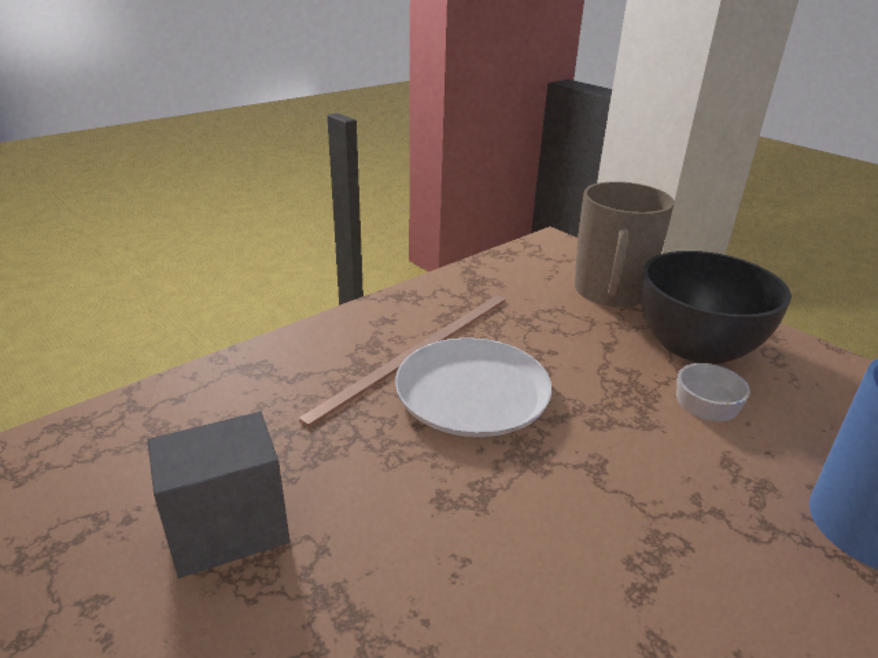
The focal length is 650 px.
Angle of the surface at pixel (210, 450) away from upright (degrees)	90°
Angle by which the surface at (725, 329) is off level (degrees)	85°
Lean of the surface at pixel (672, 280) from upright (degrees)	15°
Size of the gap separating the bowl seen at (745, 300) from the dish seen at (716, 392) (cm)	1.4 cm
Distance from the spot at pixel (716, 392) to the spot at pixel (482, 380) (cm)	20.8 cm
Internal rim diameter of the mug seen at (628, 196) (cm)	8.6 cm
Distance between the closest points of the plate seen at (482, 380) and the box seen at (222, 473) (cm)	12.4 cm
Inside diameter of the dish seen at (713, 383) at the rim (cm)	5.4 cm
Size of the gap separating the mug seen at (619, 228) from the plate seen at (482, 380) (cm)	12.8 cm
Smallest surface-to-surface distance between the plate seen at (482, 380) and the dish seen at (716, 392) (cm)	11.0 cm
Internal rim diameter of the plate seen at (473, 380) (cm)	13.3 cm
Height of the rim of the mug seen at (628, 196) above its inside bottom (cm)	10.8 cm
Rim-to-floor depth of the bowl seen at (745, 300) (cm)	6.4 cm
